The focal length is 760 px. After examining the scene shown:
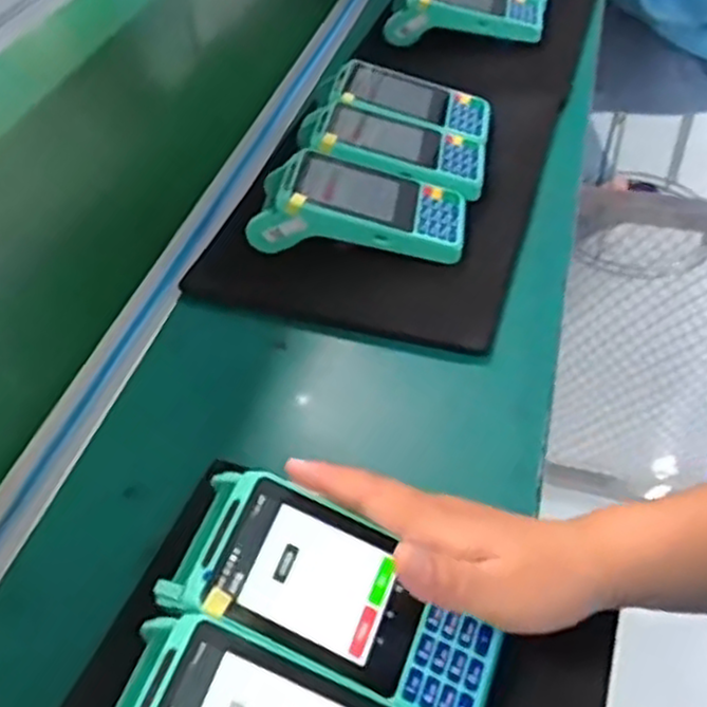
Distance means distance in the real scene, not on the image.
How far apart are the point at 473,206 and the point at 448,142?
0.237 feet

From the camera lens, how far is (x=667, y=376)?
3.487 ft

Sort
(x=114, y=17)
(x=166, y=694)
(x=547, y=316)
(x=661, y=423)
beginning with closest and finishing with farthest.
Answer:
(x=166, y=694) < (x=547, y=316) < (x=661, y=423) < (x=114, y=17)

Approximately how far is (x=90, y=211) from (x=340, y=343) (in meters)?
1.574

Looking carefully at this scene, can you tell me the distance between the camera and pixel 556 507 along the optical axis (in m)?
1.266

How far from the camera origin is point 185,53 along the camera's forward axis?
5.442 ft

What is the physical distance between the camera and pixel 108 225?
1.978m

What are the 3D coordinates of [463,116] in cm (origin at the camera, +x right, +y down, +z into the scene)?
(10.5, -22.6, 71.1)

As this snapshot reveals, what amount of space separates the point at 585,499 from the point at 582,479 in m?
0.034

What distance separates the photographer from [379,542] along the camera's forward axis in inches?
15.48

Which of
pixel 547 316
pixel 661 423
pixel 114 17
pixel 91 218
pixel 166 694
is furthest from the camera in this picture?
pixel 91 218

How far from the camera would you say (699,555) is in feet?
1.259

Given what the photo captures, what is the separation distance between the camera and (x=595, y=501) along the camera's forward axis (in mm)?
1265

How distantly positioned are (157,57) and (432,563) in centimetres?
162.0

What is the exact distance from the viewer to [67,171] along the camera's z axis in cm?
184.8

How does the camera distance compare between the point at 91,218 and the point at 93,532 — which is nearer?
the point at 93,532

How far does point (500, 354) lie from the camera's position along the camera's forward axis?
54.6 centimetres

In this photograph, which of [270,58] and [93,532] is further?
[270,58]

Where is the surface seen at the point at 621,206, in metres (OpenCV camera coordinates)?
(0.294, -0.163, 0.836)

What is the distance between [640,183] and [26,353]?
1.743 meters

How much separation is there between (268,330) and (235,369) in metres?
0.040

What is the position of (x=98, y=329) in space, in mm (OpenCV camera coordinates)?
(-709, -69, 2082)

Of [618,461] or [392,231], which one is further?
[618,461]
